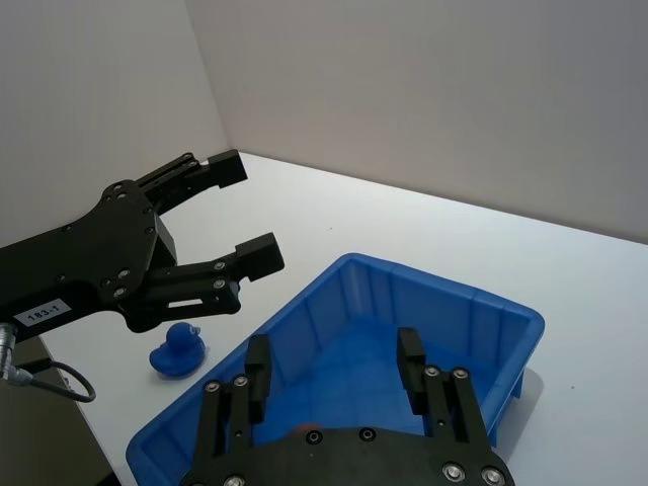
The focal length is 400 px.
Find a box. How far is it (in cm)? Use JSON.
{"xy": [444, 294], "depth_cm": 31.8}
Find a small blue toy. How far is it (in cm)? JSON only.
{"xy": [178, 352], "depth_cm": 37.8}
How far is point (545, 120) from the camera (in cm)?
42.8
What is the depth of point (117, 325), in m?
0.47
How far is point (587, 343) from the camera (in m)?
0.33
